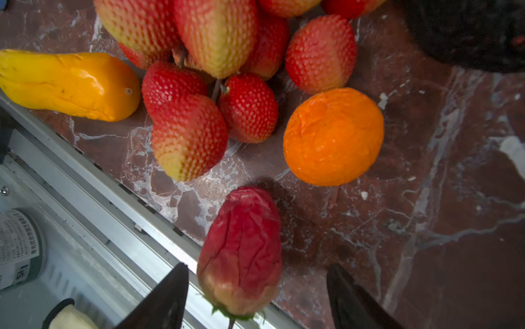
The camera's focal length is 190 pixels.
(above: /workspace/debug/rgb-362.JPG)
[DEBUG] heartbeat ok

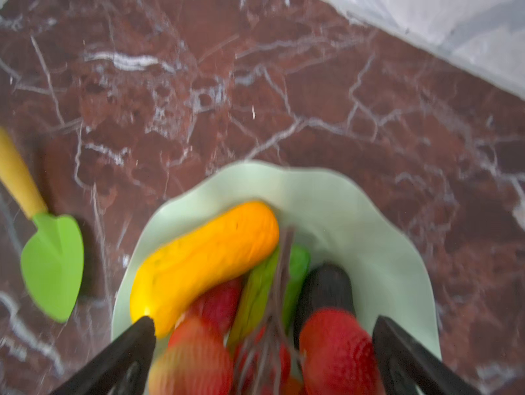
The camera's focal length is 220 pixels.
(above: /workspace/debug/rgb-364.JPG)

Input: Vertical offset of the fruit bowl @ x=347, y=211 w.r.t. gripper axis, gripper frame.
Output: 3 millimetres up
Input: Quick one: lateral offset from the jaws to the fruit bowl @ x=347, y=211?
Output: 67 millimetres right
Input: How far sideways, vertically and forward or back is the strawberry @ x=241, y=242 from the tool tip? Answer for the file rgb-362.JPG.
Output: 6 millimetres left, then 11 millimetres up, then 8 millimetres forward
